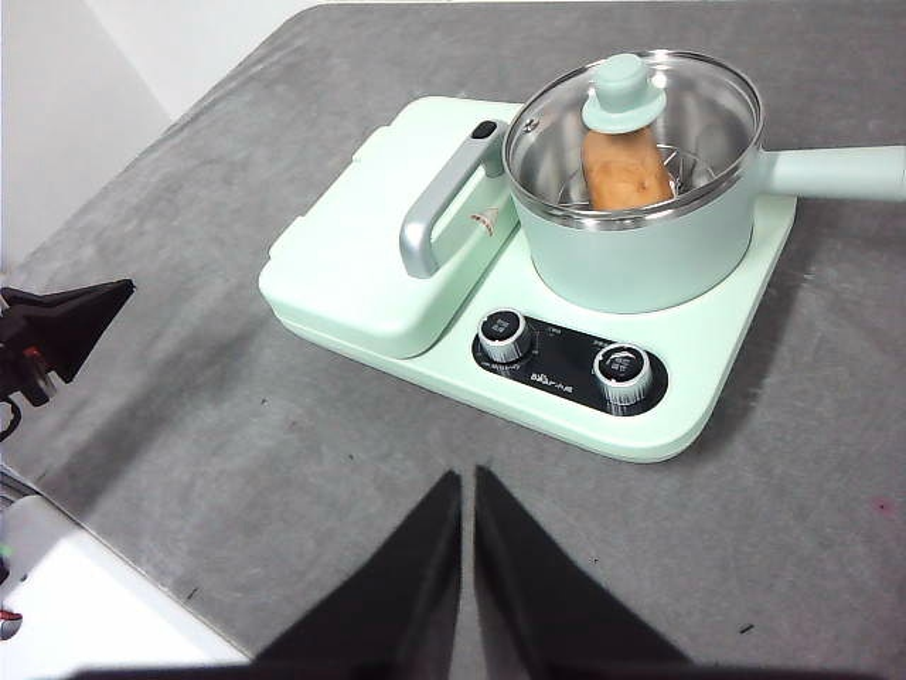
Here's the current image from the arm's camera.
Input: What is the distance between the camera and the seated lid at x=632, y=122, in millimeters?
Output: 374 mm.
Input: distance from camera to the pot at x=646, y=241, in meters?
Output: Somewhere near 0.37 m.
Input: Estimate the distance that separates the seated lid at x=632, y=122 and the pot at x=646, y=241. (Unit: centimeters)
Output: Somewhere around 7 cm.
